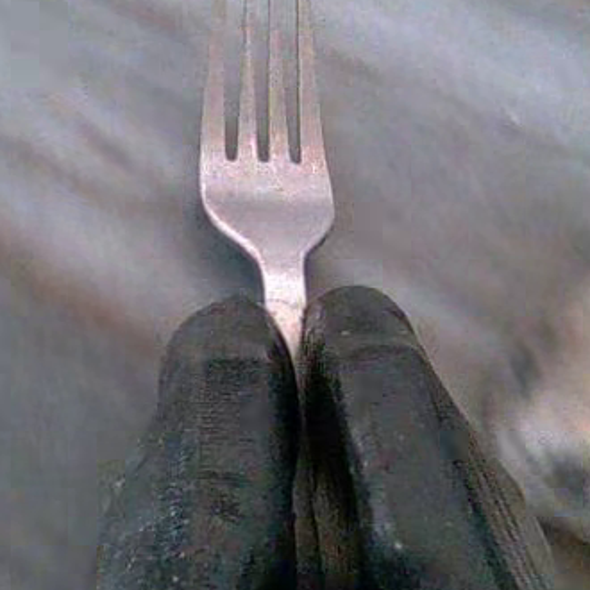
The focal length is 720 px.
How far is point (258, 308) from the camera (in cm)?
9.5
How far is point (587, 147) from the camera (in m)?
0.16
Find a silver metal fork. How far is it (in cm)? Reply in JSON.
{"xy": [272, 202], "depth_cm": 12.5}
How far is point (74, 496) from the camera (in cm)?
10.0
